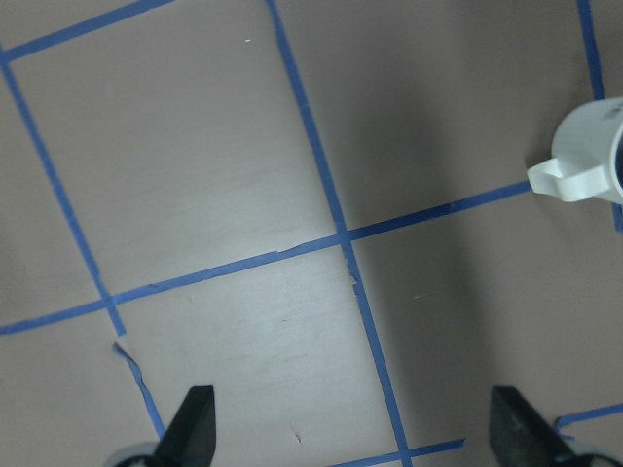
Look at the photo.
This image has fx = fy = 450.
Distance of the surface at (x=233, y=27) from the lens? Answer in a sentence. Answer: The distance between the lens and the surface at (x=233, y=27) is 377 mm.
Find the real distance, not the image one, between the surface at (x=91, y=124) and the surface at (x=197, y=331). Answer in a sentence. Answer: The segment joining the surface at (x=91, y=124) and the surface at (x=197, y=331) has a length of 214 mm.
In the actual world, the surface at (x=233, y=27) is how far from the surface at (x=263, y=65)? Answer in a sentence. Answer: The segment joining the surface at (x=233, y=27) and the surface at (x=263, y=65) has a length of 39 mm.
What is the Euclidean distance between the surface at (x=532, y=25) and the surface at (x=169, y=287)? Answer in a sentence. Answer: distance from the surface at (x=532, y=25) to the surface at (x=169, y=287) is roughly 391 mm
Are the camera and the surface at (x=169, y=287) more than 200 mm apart? Return a boolean. Answer: True
What's the z-distance of the surface at (x=263, y=65) from the camera? Answer in a sentence. Answer: The camera sees the surface at (x=263, y=65) at a depth of 382 mm.
distance camera the surface at (x=532, y=25)
Answer in a sentence. Answer: The camera is separated from the surface at (x=532, y=25) by 365 mm.
